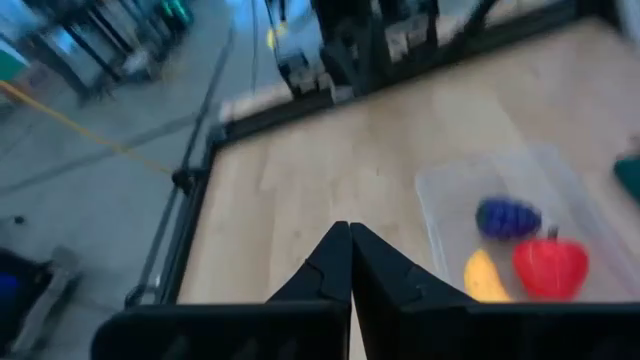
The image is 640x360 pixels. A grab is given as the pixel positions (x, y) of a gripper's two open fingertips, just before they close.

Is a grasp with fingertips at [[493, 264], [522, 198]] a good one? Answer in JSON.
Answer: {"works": true}

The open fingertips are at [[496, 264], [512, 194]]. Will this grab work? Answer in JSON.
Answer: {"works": true}

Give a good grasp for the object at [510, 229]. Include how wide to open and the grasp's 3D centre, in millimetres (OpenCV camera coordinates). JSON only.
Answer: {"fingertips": [[471, 214], [545, 238]], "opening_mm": 74, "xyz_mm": [197, 46, 345]}

